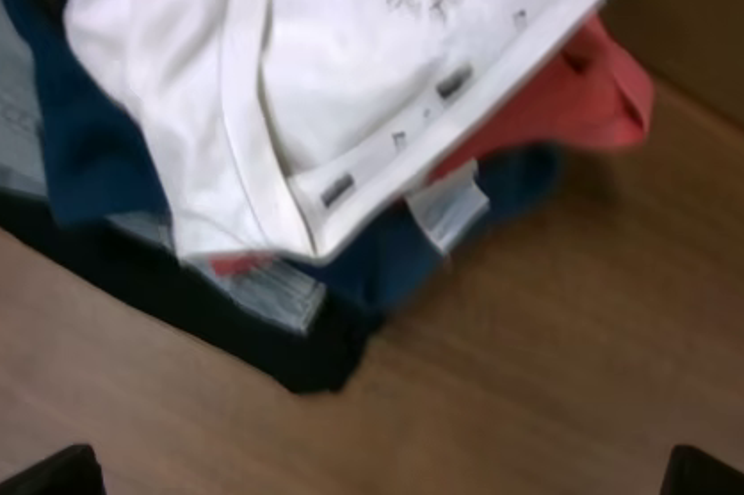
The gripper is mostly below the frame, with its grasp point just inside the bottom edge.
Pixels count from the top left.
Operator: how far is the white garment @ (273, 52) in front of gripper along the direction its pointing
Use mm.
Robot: roughly 140 mm
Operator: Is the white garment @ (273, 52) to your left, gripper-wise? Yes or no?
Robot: yes
